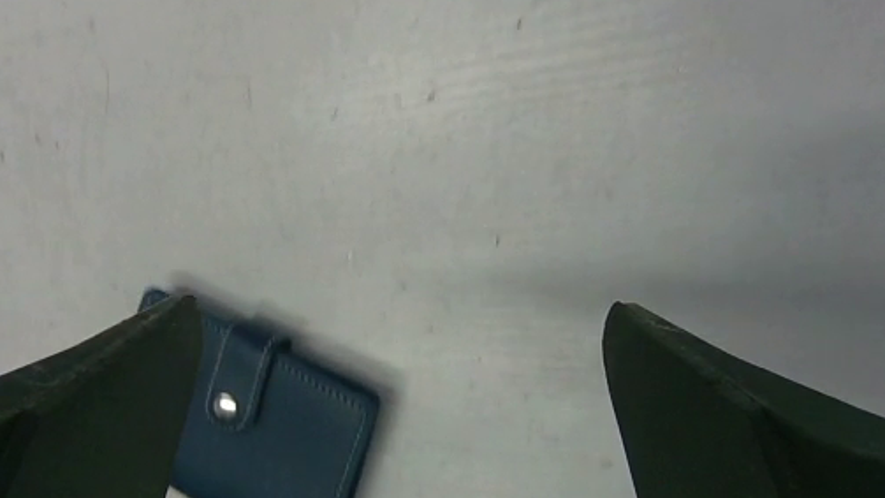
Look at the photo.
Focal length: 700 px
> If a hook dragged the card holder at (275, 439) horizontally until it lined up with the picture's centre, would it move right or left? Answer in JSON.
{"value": "right"}
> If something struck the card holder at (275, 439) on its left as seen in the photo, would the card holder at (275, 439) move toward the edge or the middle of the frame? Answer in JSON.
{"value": "the middle"}
